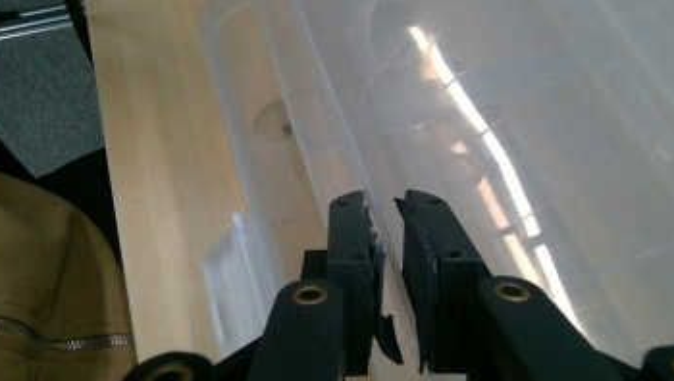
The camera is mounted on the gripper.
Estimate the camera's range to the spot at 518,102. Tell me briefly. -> Looks like 0.260 m.
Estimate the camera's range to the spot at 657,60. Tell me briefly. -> Looks like 0.262 m.
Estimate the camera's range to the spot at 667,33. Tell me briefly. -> Looks like 0.268 m.
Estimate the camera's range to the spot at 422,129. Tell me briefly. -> Looks like 0.257 m.
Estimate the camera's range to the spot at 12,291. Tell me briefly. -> Looks like 0.233 m.
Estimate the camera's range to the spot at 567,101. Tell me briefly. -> Looks like 0.258 m.
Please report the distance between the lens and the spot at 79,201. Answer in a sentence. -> I'd say 0.360 m.
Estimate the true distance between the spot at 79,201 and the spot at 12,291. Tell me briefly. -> Somewhere around 0.141 m.
